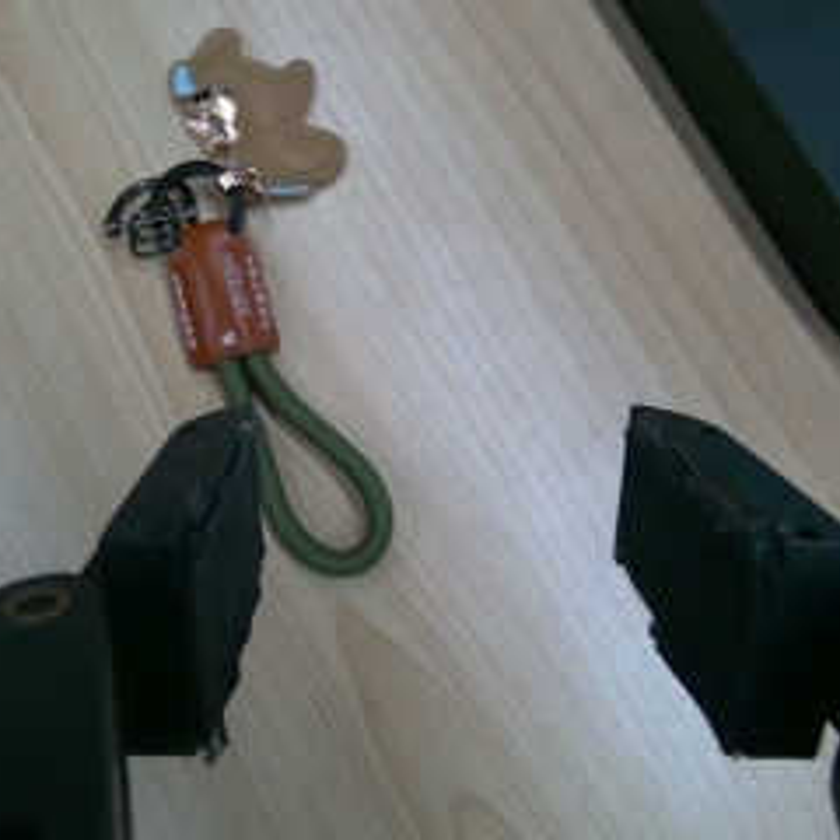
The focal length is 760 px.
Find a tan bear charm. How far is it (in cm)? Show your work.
Location: (246, 96)
Opposite edges: (201, 49), (330, 178)
Size in pixels = sqrt((330 - 201)**2 + (178 - 49)**2) = 182 px
True size ~ 5.6 cm
Distance = focal length * true size / size in pixels = 760 * 5.6 / 182 = 23.4 cm
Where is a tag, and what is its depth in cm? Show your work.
Location: (215, 271)
Opposite edges: (203, 226), (235, 355)
Size in pixels = sqrt((235 - 203)**2 + (355 - 226)**2) = 133 px
True size ~ 3.7 cm
Distance = focal length * true size / size in pixels = 760 * 3.7 / 133 = 21.1 cm
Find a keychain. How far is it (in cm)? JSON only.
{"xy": [257, 169], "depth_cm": 21.7}
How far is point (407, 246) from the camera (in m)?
0.219
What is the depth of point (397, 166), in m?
0.223
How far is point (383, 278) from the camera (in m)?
0.217
